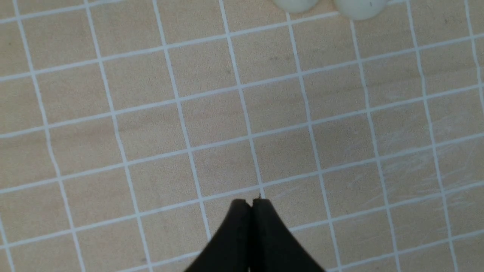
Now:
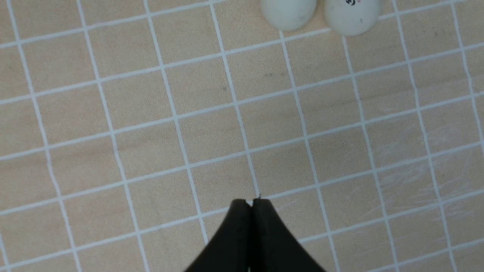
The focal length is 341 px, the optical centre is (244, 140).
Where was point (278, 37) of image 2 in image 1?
[285, 20]
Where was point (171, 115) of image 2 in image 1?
[173, 97]
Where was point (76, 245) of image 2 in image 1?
[76, 226]
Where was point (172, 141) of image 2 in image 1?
[174, 123]
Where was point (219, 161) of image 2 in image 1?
[221, 145]
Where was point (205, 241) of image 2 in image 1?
[206, 228]
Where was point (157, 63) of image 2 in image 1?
[160, 43]
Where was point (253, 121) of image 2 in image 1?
[257, 105]
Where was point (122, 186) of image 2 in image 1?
[123, 167]
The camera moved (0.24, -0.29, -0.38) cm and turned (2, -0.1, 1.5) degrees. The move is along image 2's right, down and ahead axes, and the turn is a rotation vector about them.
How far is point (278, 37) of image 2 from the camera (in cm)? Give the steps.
In image 1: (285, 20)
Lens distortion: small
Without the rotation = (285, 20) rotated by (-2, 0.1, -1.5) degrees = (282, 32)
Disparity in y = 32 - 37 = -5 px, too small to triangulate
Depth by eye: about 27.0 cm
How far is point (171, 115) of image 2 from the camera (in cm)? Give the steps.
In image 1: (173, 97)
Lens distortion: small
Without the rotation = (173, 97) rotated by (-2, 0.1, -1.5) degrees = (173, 111)
Disparity in y = 111 - 115 = -4 px, too small to triangulate
Depth by eye: about 26.1 cm
